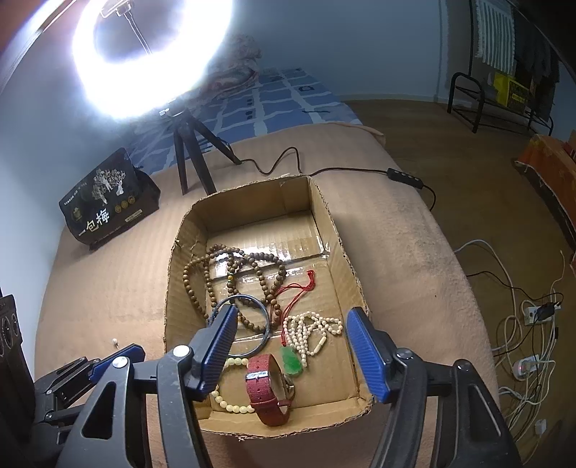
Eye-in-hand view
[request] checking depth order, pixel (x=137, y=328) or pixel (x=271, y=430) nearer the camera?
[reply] Pixel (x=271, y=430)
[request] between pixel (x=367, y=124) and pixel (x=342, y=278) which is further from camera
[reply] Pixel (x=367, y=124)
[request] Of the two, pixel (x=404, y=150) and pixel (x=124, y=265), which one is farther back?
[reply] Pixel (x=404, y=150)
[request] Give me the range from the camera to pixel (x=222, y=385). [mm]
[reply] 193 millimetres
